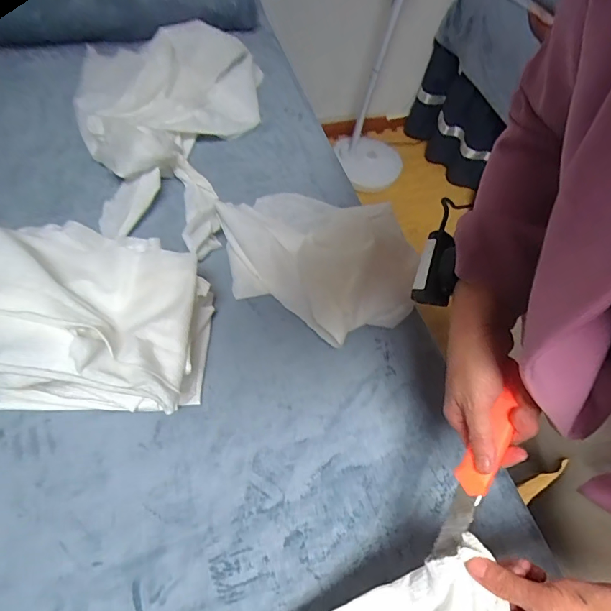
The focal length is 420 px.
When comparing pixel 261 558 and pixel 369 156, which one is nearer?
pixel 261 558

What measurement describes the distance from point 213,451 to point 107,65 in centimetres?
70.8

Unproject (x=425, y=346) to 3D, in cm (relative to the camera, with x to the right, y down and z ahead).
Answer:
(16.8, 5.8, 59.4)

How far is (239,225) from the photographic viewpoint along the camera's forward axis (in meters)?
0.60

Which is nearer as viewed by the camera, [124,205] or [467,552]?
[467,552]

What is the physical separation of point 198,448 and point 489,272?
376mm

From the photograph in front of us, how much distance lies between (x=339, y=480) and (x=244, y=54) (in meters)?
0.81

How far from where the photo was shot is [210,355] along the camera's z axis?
563 mm

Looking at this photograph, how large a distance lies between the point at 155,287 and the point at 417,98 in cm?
161.9

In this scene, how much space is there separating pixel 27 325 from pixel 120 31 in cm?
66.5

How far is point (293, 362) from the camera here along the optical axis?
0.57m

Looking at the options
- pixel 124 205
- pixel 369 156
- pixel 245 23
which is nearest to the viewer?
pixel 124 205

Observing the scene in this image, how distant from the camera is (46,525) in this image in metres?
0.44

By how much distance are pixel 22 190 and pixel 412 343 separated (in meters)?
0.65

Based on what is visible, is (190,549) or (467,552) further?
(190,549)

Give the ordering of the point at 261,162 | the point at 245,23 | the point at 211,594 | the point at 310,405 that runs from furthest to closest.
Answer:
the point at 245,23 → the point at 261,162 → the point at 310,405 → the point at 211,594

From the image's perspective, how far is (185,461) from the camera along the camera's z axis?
0.50m

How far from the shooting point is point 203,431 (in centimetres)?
51.8

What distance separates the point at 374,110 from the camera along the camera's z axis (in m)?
1.63

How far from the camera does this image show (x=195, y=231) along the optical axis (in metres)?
0.61

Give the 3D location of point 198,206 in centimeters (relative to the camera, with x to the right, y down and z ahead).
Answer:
(-16.8, -15.5, 66.3)

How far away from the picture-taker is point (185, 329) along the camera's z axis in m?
0.47

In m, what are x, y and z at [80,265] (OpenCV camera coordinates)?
(-0.273, -0.048, 0.513)
